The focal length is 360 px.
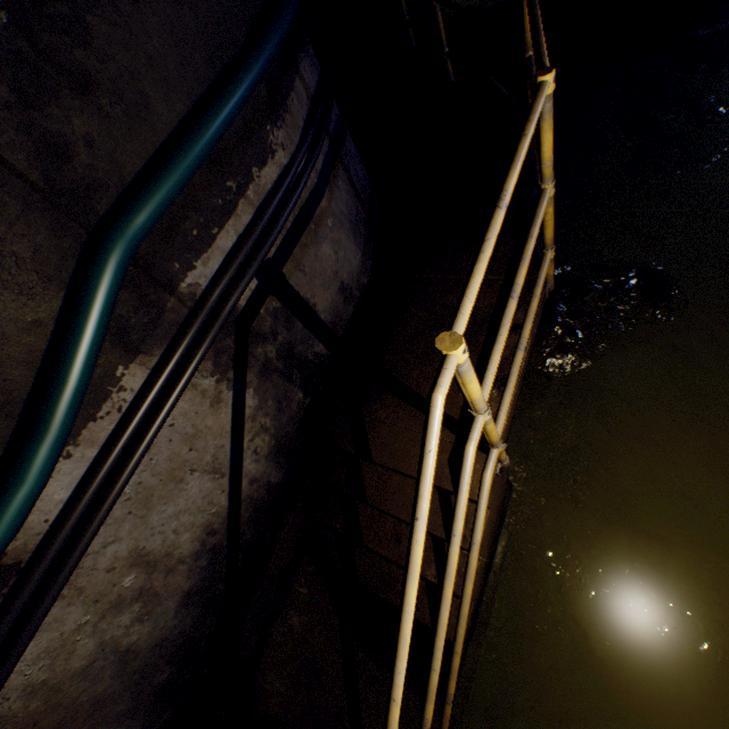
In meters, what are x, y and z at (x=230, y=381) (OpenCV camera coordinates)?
(-0.78, 0.10, 2.14)

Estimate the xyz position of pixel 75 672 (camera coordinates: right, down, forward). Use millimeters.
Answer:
(-1357, 1448, 1713)

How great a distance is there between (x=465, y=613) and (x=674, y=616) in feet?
4.43

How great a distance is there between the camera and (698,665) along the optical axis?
2027 millimetres

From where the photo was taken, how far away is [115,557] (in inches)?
69.6

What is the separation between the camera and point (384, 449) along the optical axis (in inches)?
91.8

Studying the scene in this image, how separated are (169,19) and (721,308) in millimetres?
3901

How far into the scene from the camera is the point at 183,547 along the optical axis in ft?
6.83

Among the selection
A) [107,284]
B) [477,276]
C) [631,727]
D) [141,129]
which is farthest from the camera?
[631,727]

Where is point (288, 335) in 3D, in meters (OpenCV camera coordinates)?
(-0.51, -0.20, 2.46)

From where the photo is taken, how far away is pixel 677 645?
210 cm

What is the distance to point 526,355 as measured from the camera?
227cm

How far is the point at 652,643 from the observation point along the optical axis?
7.02 ft

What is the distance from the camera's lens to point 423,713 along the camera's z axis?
1.63 meters

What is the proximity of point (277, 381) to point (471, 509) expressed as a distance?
1449mm

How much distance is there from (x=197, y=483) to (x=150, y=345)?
85cm

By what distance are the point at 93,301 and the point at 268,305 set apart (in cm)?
100

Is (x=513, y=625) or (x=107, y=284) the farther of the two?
(x=513, y=625)

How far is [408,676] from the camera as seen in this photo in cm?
235

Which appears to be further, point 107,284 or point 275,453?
point 275,453

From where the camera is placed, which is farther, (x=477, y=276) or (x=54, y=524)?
(x=54, y=524)

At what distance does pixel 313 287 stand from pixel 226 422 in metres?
1.08

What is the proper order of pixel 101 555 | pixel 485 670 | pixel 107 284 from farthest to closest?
pixel 485 670
pixel 101 555
pixel 107 284
